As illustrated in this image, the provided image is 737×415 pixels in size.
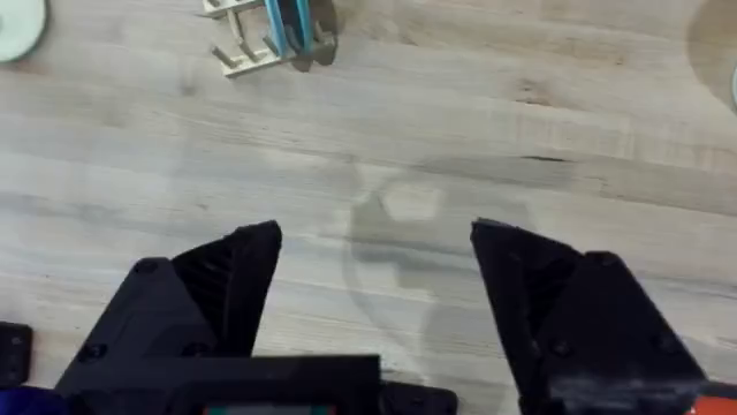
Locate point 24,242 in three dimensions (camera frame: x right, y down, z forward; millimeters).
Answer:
(-402, 47, 485)

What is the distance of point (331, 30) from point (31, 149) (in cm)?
36.7

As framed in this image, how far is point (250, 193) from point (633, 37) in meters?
0.458

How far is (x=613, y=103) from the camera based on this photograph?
0.464 meters

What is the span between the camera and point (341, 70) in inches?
18.45

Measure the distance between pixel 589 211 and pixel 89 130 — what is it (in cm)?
57.0

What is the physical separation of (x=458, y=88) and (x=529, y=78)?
0.078 metres

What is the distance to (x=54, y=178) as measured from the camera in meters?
0.480

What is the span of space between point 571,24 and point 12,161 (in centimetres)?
64.8

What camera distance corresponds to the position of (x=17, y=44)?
0.473m

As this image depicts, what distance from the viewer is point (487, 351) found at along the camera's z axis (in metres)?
0.481

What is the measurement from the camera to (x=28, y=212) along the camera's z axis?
0.483m

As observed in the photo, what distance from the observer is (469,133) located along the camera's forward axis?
1.539 ft

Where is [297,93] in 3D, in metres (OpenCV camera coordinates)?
(-0.085, -0.120, 0.471)

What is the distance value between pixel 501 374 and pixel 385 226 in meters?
0.215

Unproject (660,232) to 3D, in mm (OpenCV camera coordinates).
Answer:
(321, 34, 470)

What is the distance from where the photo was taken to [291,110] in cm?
47.2

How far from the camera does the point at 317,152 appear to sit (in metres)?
0.474
